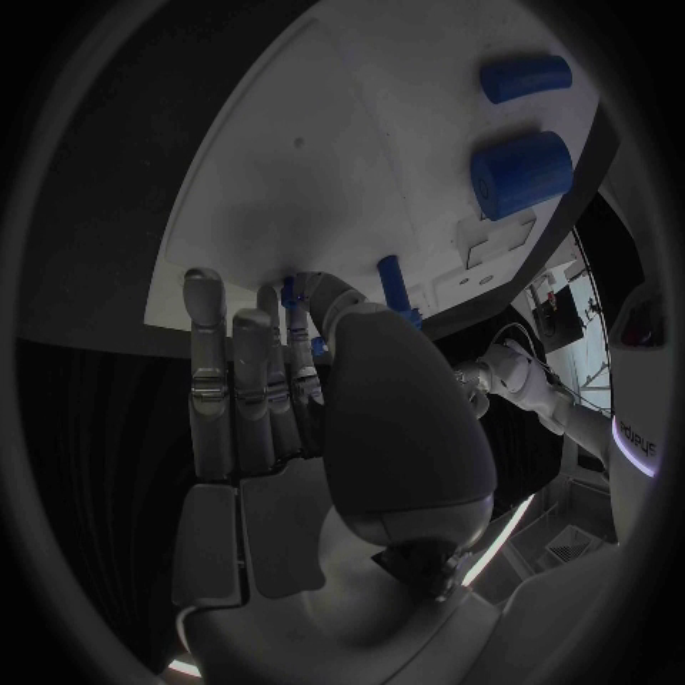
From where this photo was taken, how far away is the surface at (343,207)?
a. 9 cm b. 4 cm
a.
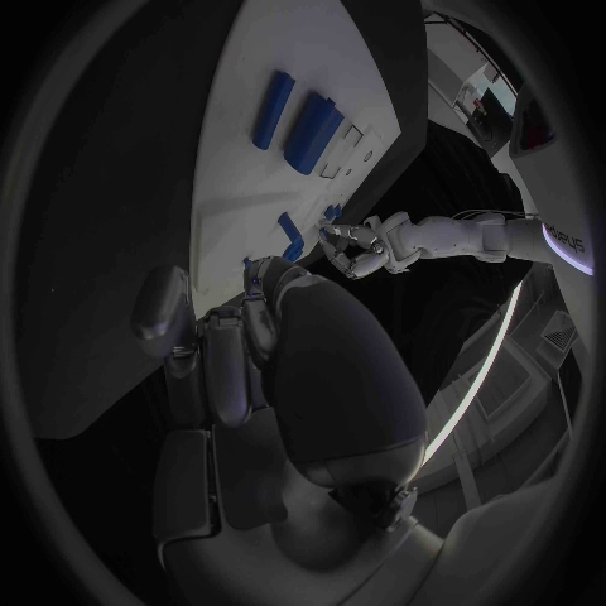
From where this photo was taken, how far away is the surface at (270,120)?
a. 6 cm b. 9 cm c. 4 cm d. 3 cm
b.
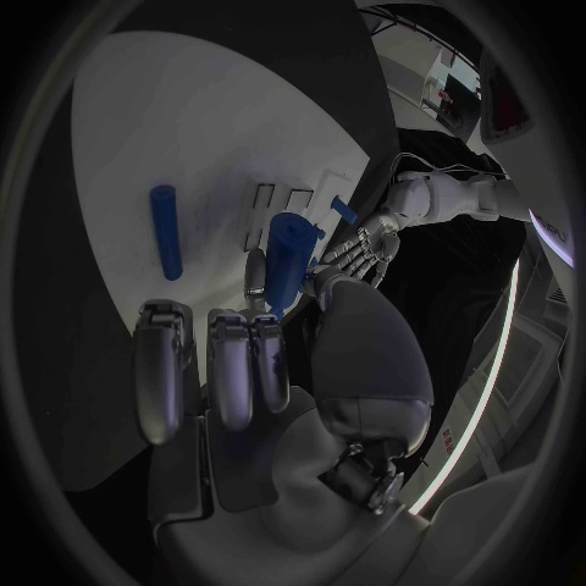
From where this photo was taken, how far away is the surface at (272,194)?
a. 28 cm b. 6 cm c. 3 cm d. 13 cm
d.
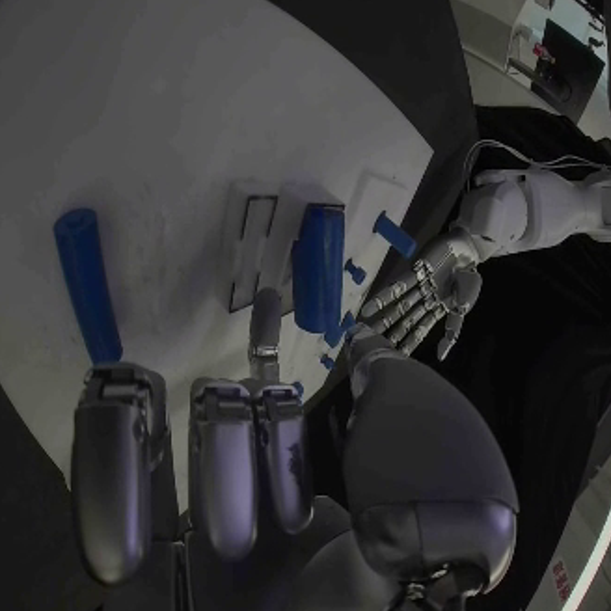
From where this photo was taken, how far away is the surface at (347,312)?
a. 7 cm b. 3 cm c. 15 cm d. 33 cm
d.
